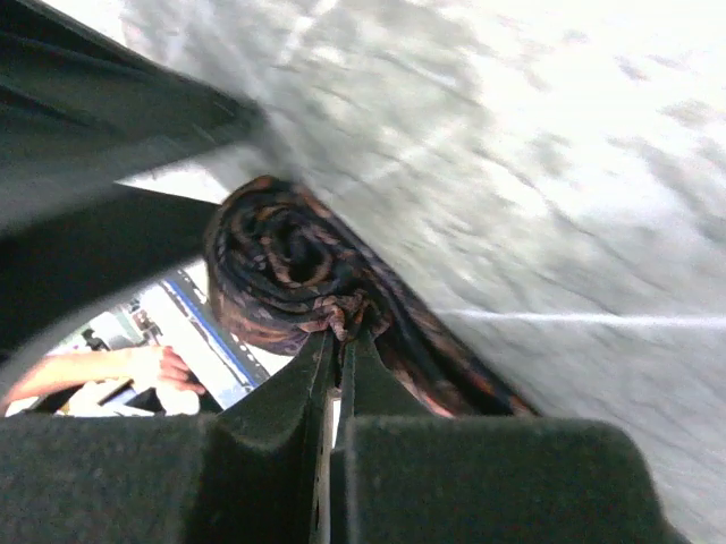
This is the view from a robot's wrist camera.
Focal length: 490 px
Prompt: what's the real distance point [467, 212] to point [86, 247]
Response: 0.140 m

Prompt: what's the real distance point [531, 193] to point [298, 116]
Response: 0.066 m

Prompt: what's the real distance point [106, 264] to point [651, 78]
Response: 0.170 m

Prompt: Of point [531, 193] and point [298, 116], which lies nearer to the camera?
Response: point [531, 193]

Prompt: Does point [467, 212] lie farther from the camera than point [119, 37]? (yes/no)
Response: no

